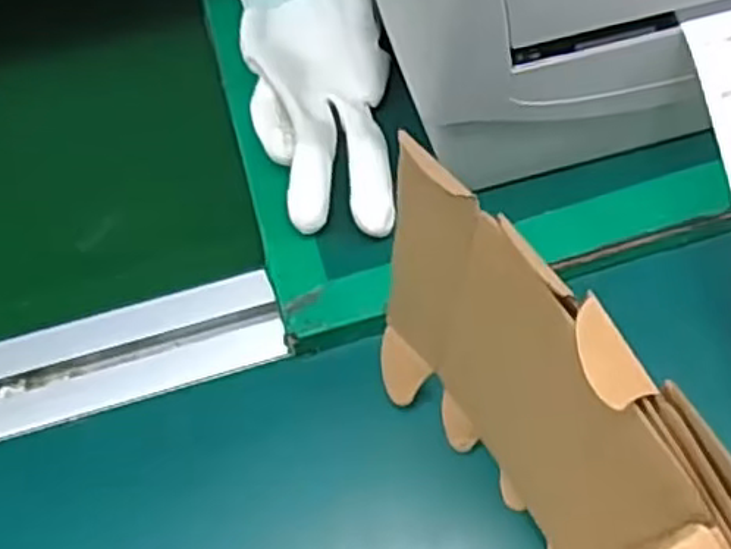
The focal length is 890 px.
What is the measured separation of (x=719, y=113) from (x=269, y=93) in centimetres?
17.5

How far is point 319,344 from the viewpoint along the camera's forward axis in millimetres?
340

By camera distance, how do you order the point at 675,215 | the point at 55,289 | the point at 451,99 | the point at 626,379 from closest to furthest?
the point at 626,379
the point at 451,99
the point at 675,215
the point at 55,289

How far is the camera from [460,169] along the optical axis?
0.328 m

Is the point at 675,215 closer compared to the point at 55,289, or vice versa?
the point at 675,215

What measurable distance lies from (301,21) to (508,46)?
132 millimetres

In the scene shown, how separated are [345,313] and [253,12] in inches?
5.60

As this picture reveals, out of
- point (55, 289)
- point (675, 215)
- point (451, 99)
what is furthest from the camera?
point (55, 289)

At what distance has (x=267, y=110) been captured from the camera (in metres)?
0.358

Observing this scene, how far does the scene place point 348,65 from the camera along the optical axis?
0.376 metres

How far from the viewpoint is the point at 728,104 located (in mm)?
289

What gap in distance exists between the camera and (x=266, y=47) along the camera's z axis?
37.8cm

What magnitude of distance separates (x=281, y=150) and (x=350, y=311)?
0.228 ft

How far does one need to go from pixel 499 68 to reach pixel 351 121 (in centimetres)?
8.4

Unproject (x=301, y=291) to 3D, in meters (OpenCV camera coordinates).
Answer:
(-0.024, 0.006, 0.343)

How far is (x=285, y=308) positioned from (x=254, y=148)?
0.071m

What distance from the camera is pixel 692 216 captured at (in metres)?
0.349

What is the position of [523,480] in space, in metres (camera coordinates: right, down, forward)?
(0.054, 0.069, 0.301)

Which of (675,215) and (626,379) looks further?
(675,215)

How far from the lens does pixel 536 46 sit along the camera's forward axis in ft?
0.959

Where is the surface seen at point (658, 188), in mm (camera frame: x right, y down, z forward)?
(122, -36, 359)

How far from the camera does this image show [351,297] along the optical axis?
34.0cm

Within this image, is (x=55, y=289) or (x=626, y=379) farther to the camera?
(x=55, y=289)
